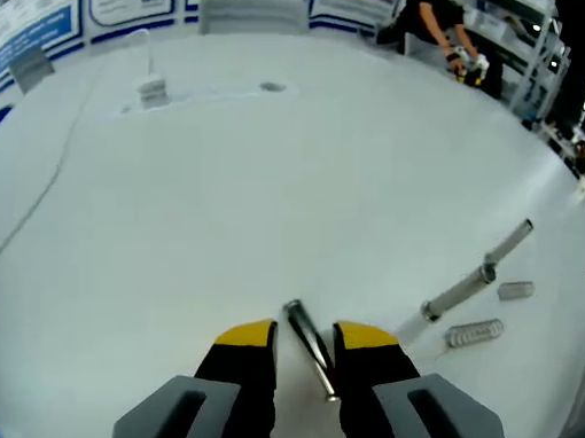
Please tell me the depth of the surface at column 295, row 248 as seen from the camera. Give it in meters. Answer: ~0.156 meters.
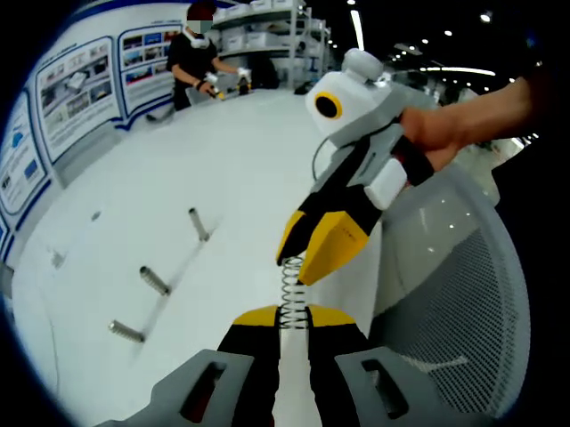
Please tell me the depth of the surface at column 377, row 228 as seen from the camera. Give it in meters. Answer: ~0.283 meters.
